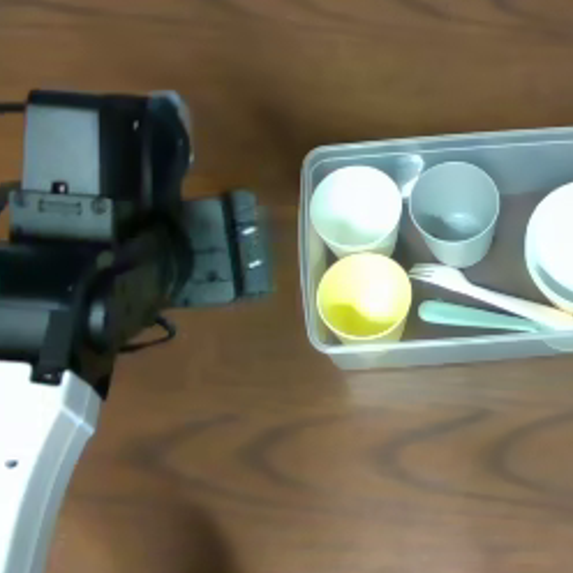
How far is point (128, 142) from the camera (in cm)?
52.7
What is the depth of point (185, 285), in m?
0.636
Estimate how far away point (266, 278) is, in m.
0.653
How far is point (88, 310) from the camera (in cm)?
46.1
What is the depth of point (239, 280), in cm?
64.6
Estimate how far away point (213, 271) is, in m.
0.634
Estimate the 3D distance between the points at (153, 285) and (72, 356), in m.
0.123
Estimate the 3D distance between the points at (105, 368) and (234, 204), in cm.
19.1
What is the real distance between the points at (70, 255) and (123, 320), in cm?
4.1
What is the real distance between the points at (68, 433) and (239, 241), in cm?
22.0
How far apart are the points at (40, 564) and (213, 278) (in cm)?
22.6
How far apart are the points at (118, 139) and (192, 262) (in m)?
0.124
